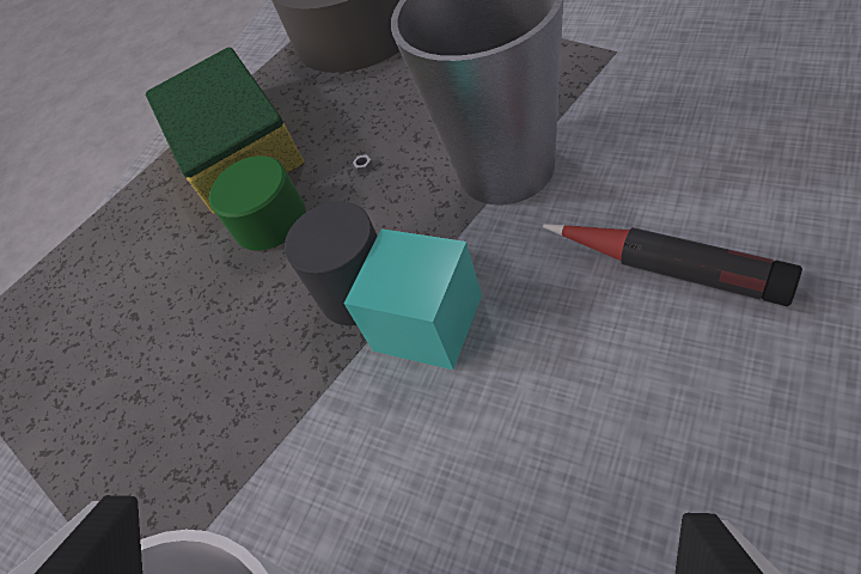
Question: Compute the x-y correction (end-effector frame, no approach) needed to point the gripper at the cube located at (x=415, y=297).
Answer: right: 0.0 in / up: 0.5 in

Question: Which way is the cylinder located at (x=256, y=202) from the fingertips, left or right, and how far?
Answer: left: 3.3 in

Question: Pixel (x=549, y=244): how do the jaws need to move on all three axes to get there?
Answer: right: 2.5 in / up: 1.0 in / forward: 8.2 in

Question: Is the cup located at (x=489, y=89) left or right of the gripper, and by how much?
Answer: right: 1.2 in

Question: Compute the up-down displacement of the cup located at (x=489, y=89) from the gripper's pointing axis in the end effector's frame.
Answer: up: 3.8 in

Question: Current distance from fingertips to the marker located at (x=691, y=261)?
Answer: 8.0 in

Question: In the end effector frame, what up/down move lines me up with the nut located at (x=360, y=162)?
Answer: up: 2.5 in

